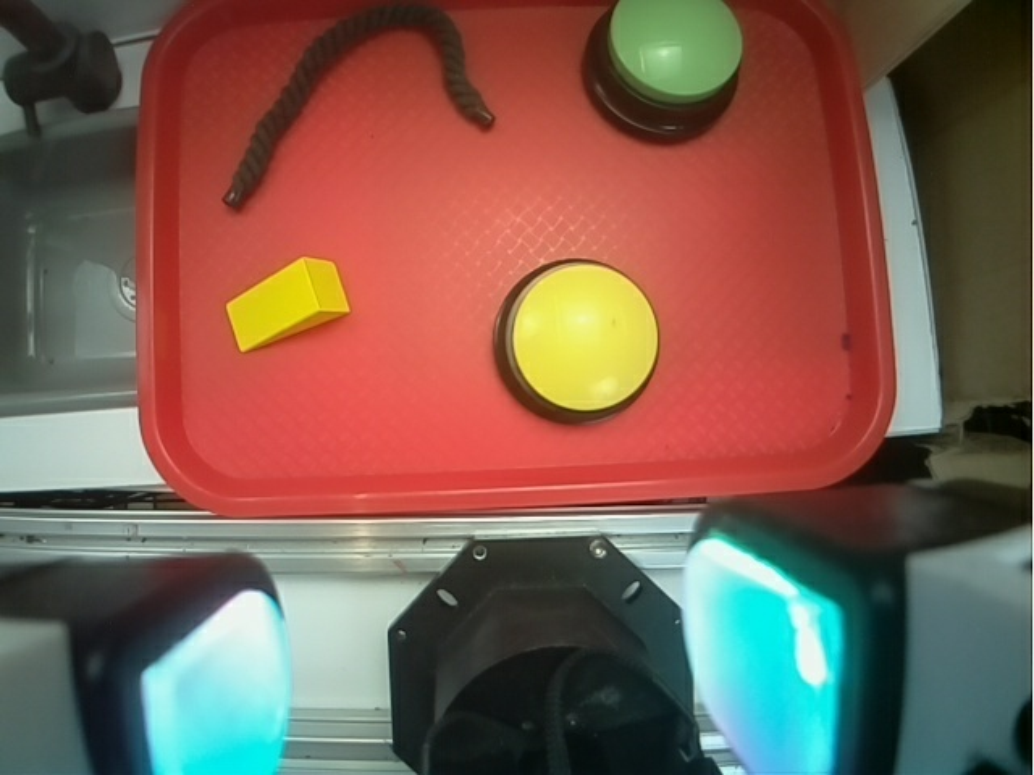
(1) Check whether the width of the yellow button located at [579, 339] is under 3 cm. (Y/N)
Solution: N
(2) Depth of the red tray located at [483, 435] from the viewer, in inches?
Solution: Approx. 11.9 in
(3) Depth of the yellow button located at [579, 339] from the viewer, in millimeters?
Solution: Approx. 273 mm
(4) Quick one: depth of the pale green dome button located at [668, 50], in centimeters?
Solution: Approx. 28.0 cm
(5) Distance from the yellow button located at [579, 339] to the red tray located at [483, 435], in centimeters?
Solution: Approx. 7.7 cm
